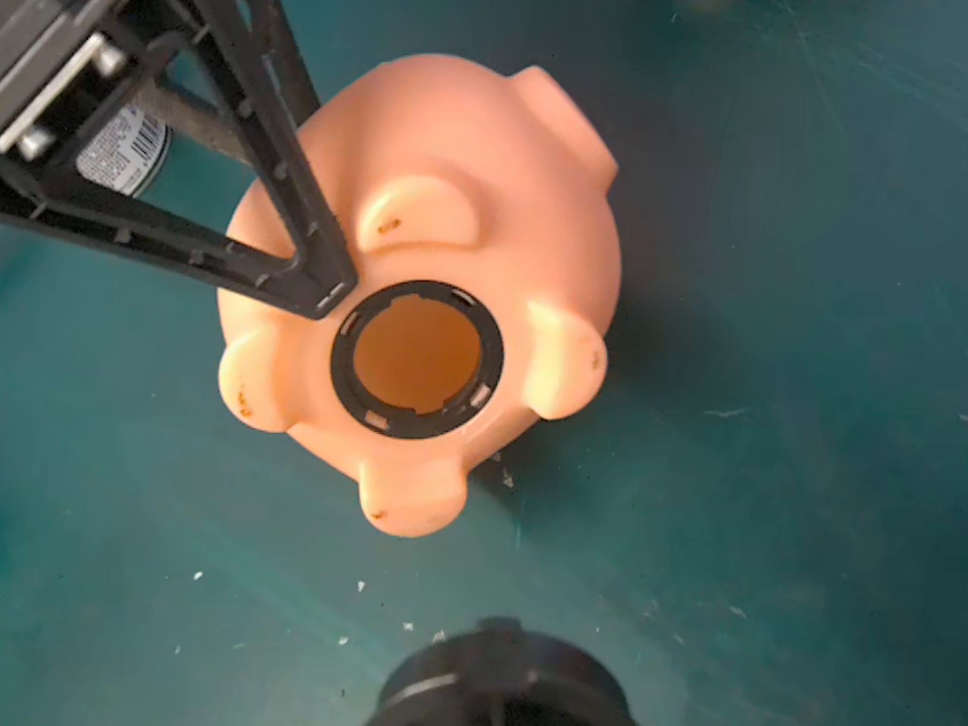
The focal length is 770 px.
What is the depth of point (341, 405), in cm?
19.9
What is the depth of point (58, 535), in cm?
32.9
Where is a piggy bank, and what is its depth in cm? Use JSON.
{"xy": [465, 167], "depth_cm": 18.8}
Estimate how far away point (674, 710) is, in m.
0.20
